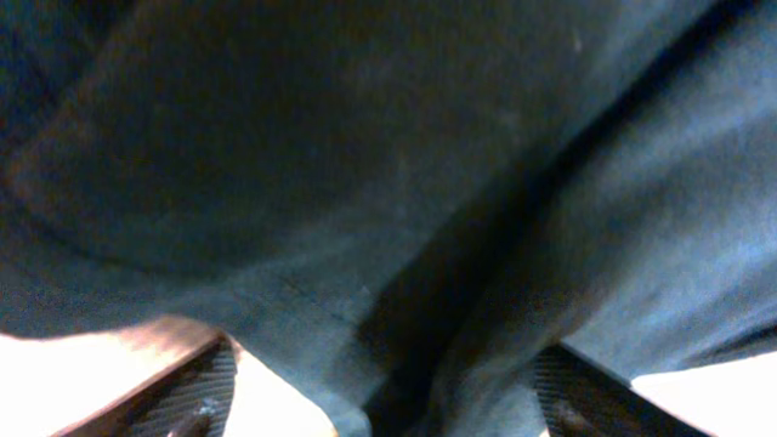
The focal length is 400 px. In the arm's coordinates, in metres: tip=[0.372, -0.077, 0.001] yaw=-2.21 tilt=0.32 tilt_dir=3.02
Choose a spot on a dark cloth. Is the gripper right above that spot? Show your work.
Dark cloth: pixel (421, 187)
Spot straight below the gripper: (375, 311)
Offset right in the picture ≈ 0.010 m
Offset up in the picture ≈ 0.039 m
Picture right, in the arm's axes = (cos(yaw), sin(yaw)) = (cos(-2.21), sin(-2.21)) = (-0.597, -0.803)
Picture up, in the arm's axes = (-sin(yaw), cos(yaw)) = (0.803, -0.597)
Move = offset right × picture right + offset up × picture up = 0.010 × (-0.597, -0.803) + 0.039 × (0.803, -0.597) = (0.025, -0.031) m
New position = tip + move = (0.372, -0.077) + (0.025, -0.031) = (0.397, -0.108) m
Distance to move = √(0.025² + (-0.031)²) = 0.040 m
Lined up (within 0.02 m)? 0.040 ≥ 0.02, so no
